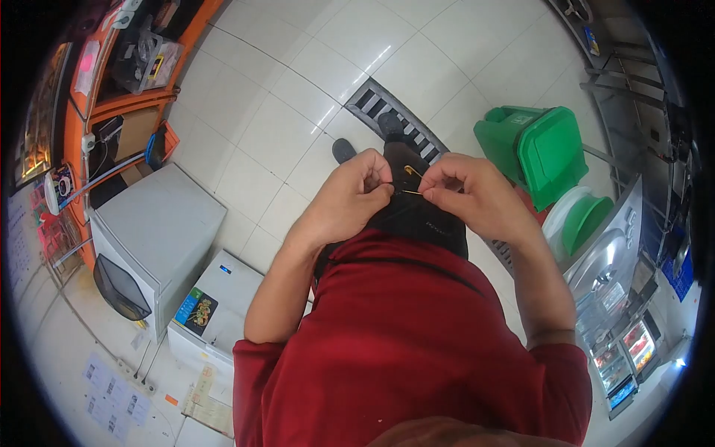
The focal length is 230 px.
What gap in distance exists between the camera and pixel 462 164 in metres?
0.21

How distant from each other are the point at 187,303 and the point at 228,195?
793mm

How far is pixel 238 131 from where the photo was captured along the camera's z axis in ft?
3.79

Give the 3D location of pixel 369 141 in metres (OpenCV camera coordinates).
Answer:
(0.066, -0.476, 1.169)

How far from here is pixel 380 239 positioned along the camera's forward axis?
0.32 metres

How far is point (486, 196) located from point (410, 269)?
4.73 inches

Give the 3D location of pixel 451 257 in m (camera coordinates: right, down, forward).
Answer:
(0.131, 0.039, 0.301)

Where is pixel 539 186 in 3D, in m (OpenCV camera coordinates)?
(0.758, -0.179, 0.718)

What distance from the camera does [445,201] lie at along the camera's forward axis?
0.24 m

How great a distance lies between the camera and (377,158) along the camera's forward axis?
27.1 centimetres

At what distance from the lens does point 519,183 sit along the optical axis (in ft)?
2.65

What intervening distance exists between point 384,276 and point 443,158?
148 mm

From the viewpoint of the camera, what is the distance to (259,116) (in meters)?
1.12

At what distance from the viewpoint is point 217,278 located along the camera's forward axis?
1.41 metres

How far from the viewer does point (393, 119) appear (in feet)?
3.66
